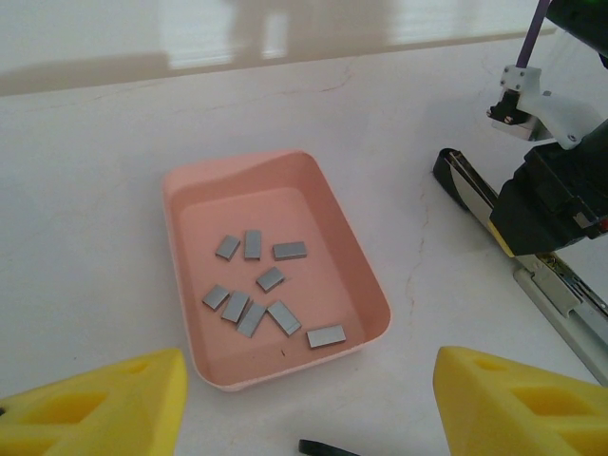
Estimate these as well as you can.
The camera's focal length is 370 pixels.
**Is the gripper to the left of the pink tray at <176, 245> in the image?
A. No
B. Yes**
A.

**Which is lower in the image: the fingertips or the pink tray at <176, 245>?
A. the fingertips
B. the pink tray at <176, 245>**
A.

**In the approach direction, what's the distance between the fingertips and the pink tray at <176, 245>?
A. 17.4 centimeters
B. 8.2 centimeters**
A.

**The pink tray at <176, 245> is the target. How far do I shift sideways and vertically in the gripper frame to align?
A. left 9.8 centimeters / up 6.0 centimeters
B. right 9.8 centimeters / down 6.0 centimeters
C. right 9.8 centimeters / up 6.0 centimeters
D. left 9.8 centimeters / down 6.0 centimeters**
D.

